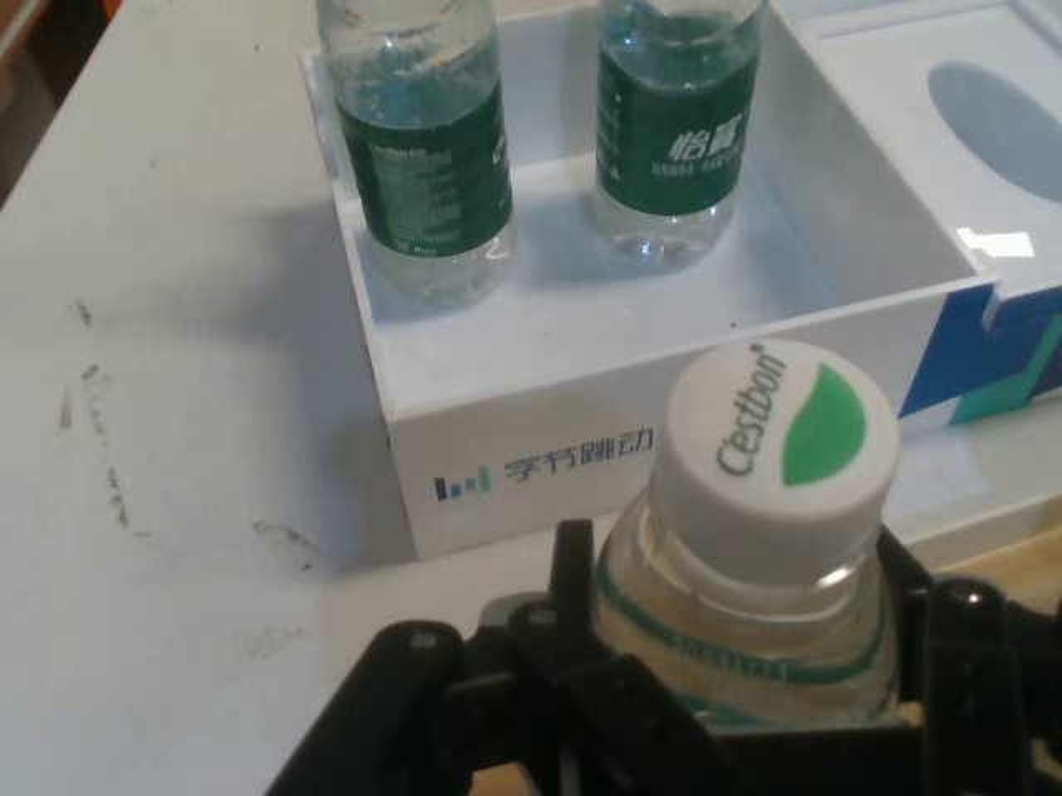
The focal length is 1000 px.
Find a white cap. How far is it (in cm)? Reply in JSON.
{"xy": [780, 446], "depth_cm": 14.0}
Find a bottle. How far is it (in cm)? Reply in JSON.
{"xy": [410, 62], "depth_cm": 32.2}
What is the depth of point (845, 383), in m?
0.148
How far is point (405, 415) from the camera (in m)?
0.280
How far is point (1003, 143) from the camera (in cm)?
37.7
